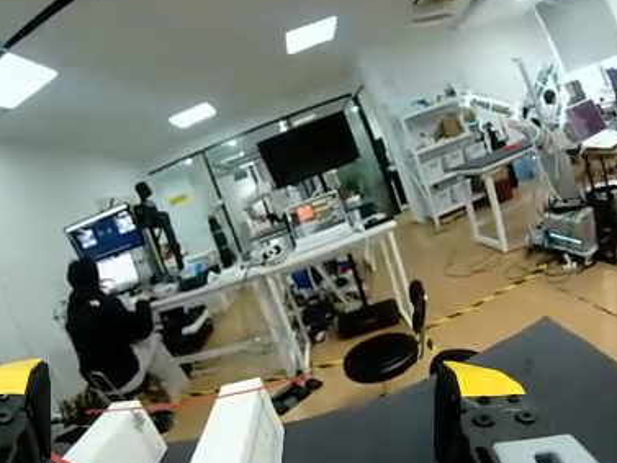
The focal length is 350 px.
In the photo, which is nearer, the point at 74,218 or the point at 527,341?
the point at 527,341

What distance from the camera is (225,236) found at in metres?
5.08

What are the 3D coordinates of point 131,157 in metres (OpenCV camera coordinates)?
(-2.949, -1.251, 5.182)

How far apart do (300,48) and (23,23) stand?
2975mm

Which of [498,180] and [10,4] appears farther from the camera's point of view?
[498,180]

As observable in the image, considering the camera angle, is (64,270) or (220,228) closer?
(64,270)

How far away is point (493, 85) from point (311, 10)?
122.05 inches

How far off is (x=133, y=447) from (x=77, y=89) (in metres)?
3.06

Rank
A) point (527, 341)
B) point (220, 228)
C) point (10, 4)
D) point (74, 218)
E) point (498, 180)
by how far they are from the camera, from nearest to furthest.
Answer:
point (527, 341), point (10, 4), point (74, 218), point (498, 180), point (220, 228)

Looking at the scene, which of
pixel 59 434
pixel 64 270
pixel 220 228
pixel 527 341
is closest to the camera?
pixel 527 341

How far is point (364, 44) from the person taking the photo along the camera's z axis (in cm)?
414.3

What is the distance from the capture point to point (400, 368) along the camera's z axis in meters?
1.22

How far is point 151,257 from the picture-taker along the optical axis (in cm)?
309.6

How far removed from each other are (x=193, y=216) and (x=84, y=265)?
3695 mm

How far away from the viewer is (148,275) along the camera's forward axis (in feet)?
9.85

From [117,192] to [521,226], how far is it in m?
5.23

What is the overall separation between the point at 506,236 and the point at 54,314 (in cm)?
383.8

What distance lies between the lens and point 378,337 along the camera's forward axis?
4.870ft

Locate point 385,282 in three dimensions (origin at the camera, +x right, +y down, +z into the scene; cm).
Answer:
(74.9, 48.3, 325.2)

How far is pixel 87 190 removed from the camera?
3770 millimetres

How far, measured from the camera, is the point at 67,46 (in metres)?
1.72

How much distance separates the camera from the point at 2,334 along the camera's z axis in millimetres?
1806

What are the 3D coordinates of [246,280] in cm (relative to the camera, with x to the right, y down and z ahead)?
(-34.6, 27.8, 191.3)
